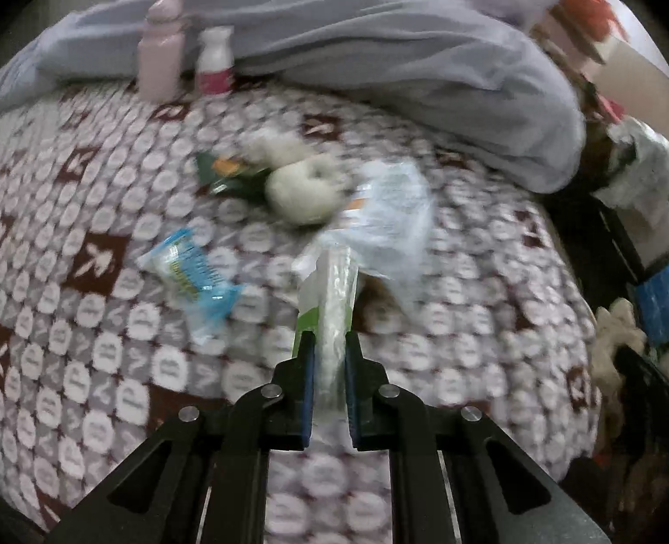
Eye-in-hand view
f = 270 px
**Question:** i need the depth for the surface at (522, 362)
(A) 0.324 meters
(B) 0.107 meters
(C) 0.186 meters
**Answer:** (C) 0.186 meters

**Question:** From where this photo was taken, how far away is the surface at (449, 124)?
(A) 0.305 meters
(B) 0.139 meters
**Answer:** (A) 0.305 meters

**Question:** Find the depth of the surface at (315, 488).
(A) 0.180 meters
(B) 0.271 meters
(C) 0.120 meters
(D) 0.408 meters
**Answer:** (C) 0.120 meters

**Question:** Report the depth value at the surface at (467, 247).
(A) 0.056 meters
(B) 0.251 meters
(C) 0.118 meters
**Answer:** (B) 0.251 meters

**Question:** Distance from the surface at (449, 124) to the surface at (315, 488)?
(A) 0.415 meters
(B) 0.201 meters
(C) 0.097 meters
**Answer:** (A) 0.415 meters

